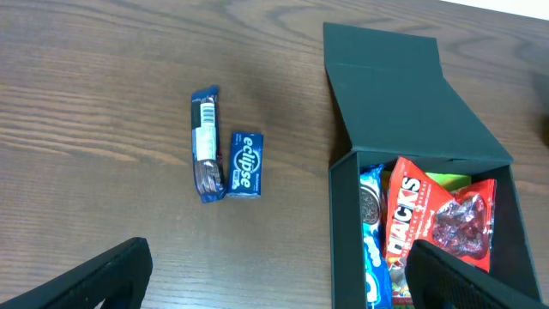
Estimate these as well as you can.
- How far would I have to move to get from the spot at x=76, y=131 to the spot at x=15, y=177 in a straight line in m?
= 0.077
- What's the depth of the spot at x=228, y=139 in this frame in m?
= 0.362
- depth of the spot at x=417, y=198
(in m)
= 0.307
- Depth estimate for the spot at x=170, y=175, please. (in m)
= 0.337
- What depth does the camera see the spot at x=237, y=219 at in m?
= 0.334
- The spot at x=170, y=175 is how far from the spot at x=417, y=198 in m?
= 0.287
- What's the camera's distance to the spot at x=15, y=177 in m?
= 0.309
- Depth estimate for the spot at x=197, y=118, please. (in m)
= 0.338
